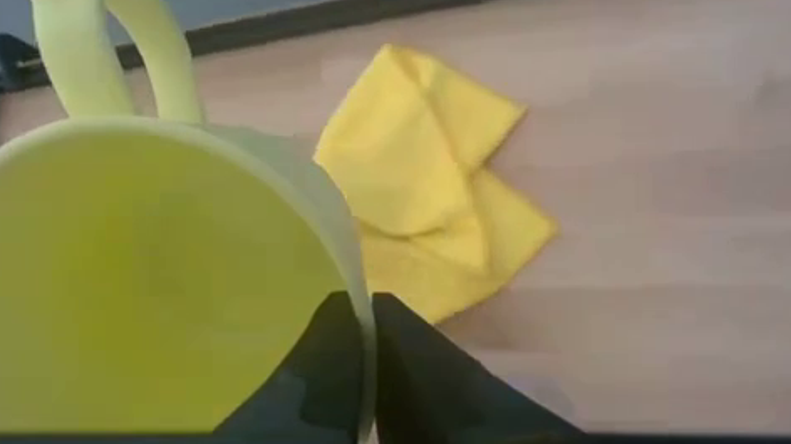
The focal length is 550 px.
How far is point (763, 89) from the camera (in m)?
0.383
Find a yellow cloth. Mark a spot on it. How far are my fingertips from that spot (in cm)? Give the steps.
Where the fingertips would meet: at (369, 317), depth ≈ 10.9 cm
Yellow cloth: at (456, 232), depth ≈ 42.2 cm
Ahead = object depth − fingertip depth = 42.2 − 10.9 = 31.3 cm
Right of the fingertips ≈ 9.8 cm
Down from the fingertips ≈ -1.2 cm
Straight-line distance = √(ahead² + right² + down²) = √(31.3² + 9.8² + (-1.2)²) = 32.8 cm
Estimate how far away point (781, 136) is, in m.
0.374
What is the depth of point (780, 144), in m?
0.373
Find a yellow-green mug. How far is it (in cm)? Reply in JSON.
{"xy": [170, 297], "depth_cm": 14.9}
